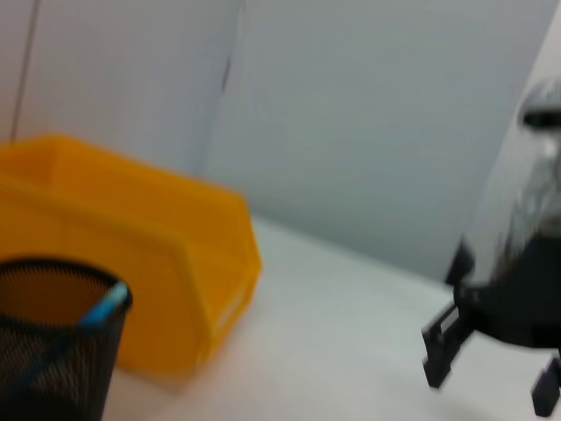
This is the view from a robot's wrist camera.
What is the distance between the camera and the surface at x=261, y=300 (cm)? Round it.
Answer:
64
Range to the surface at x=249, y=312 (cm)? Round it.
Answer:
61
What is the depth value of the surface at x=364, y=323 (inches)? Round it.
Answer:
26
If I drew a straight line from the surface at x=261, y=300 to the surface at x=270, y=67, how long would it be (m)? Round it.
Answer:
0.36
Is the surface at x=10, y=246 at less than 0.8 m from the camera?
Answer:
yes
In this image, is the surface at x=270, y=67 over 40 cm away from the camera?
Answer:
yes
